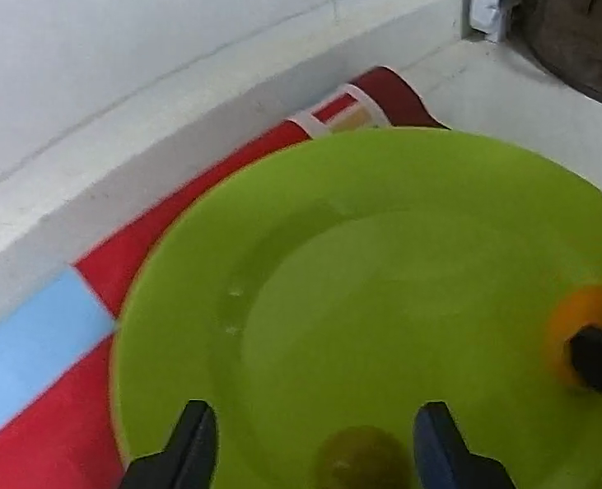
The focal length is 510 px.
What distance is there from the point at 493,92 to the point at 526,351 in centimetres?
20.1

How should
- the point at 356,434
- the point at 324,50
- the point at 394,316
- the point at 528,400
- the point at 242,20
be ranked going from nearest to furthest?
the point at 356,434, the point at 528,400, the point at 394,316, the point at 242,20, the point at 324,50

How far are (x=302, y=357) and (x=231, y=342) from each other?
27 mm

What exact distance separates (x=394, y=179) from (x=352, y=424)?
114 millimetres

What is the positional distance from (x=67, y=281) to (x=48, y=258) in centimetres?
1.4

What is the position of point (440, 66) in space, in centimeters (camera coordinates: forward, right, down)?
(33.2, 9.7, -12.7)

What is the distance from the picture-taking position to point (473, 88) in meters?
0.311

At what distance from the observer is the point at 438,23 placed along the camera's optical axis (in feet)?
1.095

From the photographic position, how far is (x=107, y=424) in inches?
6.70

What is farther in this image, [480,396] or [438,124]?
[438,124]

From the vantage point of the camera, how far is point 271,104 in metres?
0.257

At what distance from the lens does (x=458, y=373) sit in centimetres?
16.9

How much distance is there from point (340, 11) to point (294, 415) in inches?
9.13

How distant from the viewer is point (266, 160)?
0.762ft

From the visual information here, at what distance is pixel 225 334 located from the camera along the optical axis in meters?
0.184

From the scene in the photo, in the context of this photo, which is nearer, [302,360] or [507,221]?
[302,360]

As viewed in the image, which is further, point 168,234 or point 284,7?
point 284,7

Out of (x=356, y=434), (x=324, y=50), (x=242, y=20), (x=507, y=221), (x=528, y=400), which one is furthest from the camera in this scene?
(x=324, y=50)

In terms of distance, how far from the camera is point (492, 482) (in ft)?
0.264

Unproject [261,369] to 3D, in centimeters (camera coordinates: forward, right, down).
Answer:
(17.7, -1.4, 4.4)

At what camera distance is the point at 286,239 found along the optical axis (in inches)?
8.41

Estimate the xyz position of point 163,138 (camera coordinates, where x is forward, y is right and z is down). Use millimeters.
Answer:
(222, -63, -49)

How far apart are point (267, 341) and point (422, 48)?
24.9 centimetres
